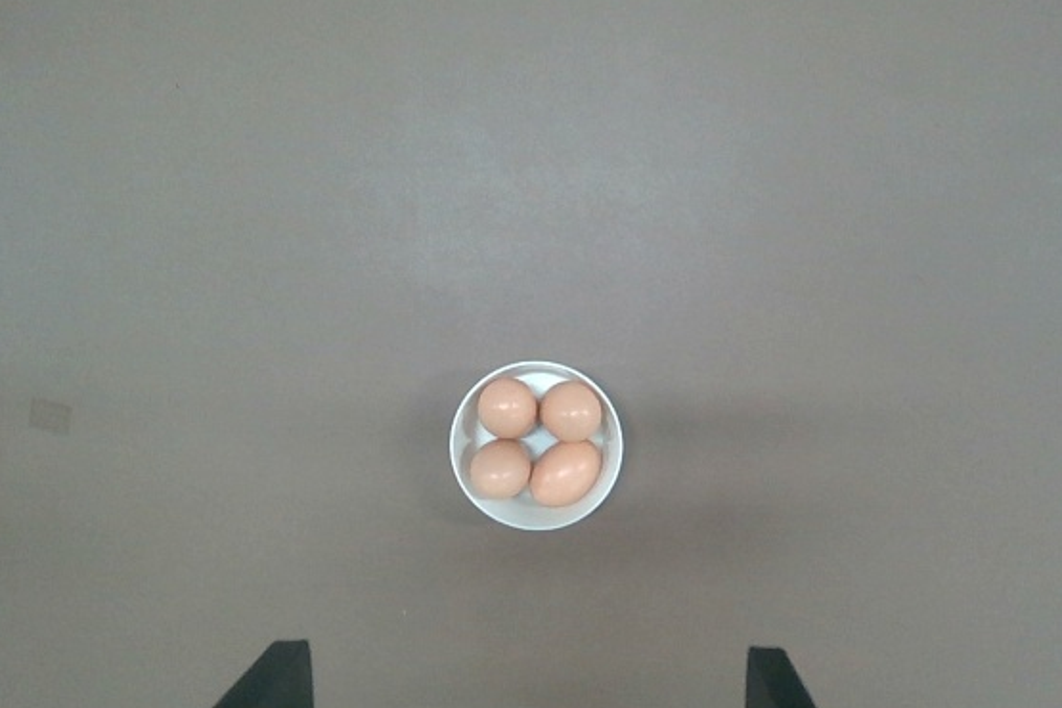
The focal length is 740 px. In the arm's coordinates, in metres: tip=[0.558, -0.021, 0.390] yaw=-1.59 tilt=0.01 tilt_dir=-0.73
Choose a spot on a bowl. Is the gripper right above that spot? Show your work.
Bowl: at (534, 444)
Spot straight below the gripper: (562, 427)
Offset right in the image ≈ -0.021 m
Offset up in the image ≈ -0.018 m
Image right, in the arm's axes = (cos(yaw), sin(yaw)) = (cos(-1.59), sin(-1.59)) = (-0.019, -1.000)
Image up, in the arm's axes = (-sin(yaw), cos(yaw)) = (1.000, -0.019)
Move = offset right × image right + offset up × image up = -0.021 × (-0.019, -1.000) + (-0.018) × (1.000, -0.019) = (-0.018, 0.021) m
Goal = tip + move = (0.558, -0.021) + (-0.018, 0.021) = (0.540, 0.000) m
Length of the move = √((-0.018)² + 0.021²) = 0.028 m
Lined up (within 0.02 m)? 0.028 ≥ 0.02, so no
